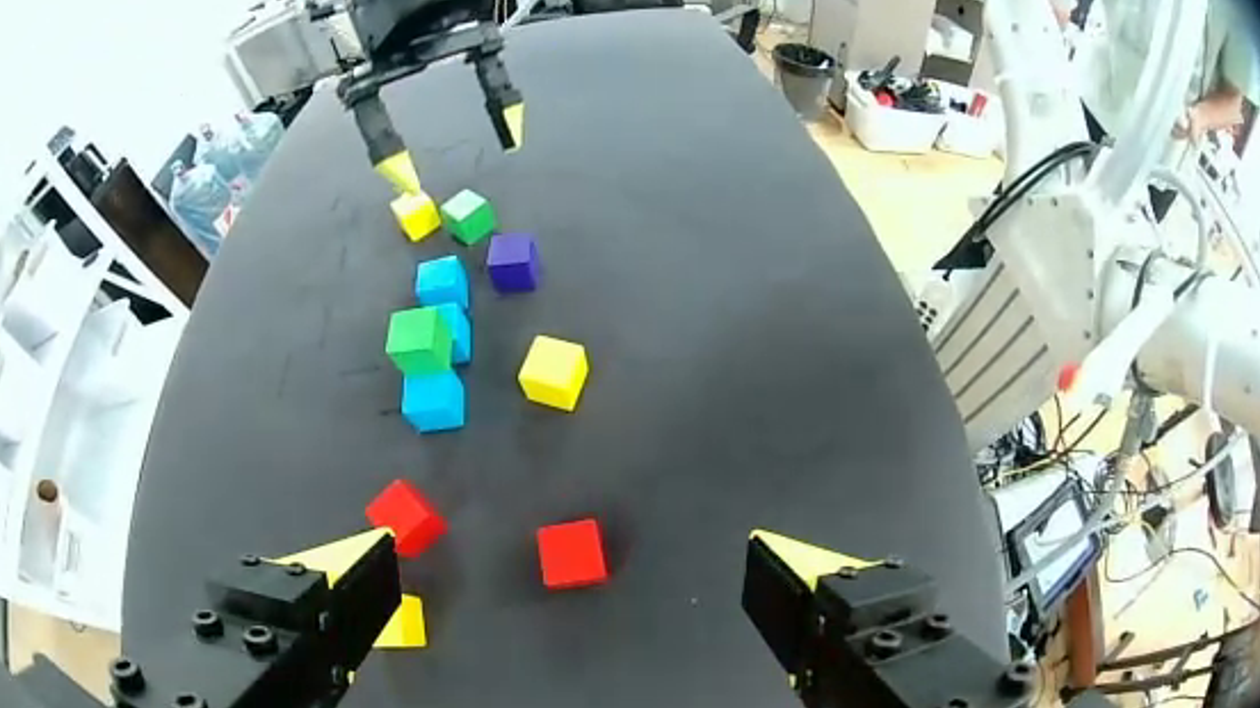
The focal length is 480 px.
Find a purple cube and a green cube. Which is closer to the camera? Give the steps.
Purple cube: pixel (514, 250), depth: about 33.1 cm
Green cube: pixel (418, 339), depth: about 26.6 cm
Depths: 26.6 < 33.1
Closer: green cube
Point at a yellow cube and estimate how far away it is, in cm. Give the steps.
Position in the image: (555, 368)
Edge pixels: (543, 402), (563, 342)
Size in pixels = sqrt((563 - 543)^2 + (402 - 342)^2) = 63 px
Real size: about 3.8 cm
Depth = focal length * real size / size in pixels = 480 * 3.8 / 63 = 29.0 cm
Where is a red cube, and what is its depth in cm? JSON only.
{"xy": [398, 510], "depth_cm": 24.6}
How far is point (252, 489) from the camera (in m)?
0.29
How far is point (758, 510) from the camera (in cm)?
24.7
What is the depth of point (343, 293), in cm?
38.1
